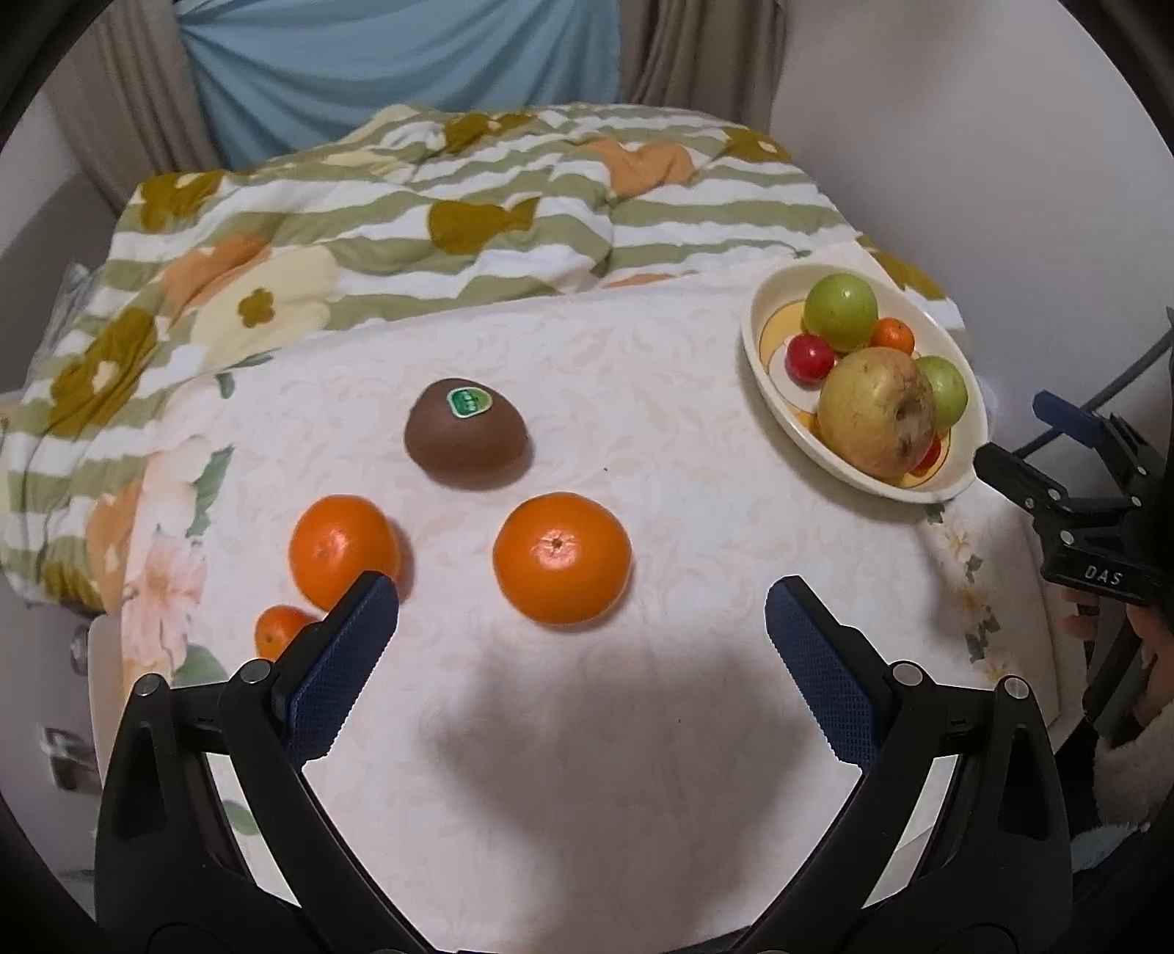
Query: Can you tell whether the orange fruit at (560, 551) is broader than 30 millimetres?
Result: yes
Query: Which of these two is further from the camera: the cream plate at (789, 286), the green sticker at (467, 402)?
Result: the cream plate
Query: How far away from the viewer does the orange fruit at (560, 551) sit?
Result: 172 millimetres
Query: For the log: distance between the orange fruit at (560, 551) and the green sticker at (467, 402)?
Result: 89 millimetres
